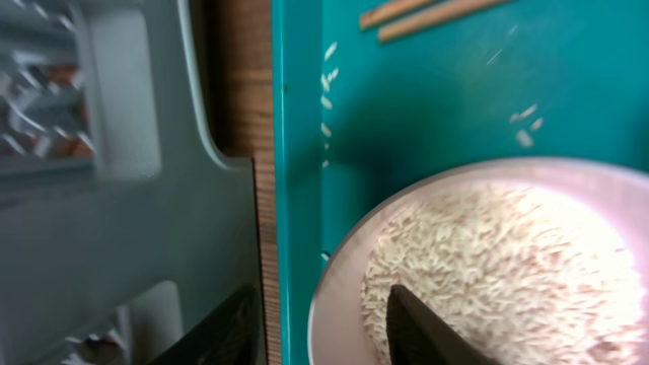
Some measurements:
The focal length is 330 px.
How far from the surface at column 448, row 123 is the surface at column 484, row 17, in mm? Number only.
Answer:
39
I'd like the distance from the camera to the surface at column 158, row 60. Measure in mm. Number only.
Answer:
103
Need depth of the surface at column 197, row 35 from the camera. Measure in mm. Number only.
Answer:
137
